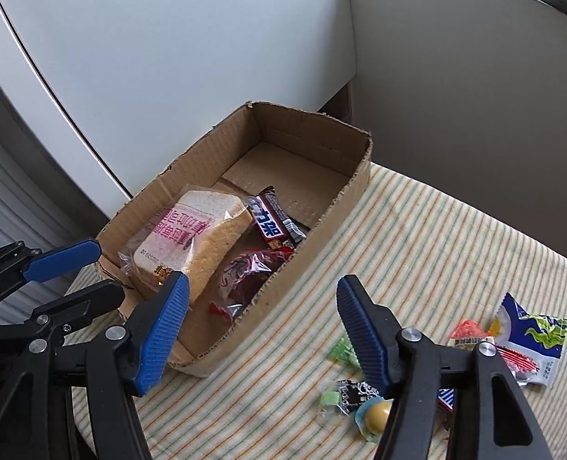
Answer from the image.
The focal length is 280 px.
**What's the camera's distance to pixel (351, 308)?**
Close to 10.0 cm.

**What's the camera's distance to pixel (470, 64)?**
Close to 42.5 cm.

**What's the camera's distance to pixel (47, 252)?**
Close to 13.4 cm.

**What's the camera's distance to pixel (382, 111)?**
Close to 69.0 cm.

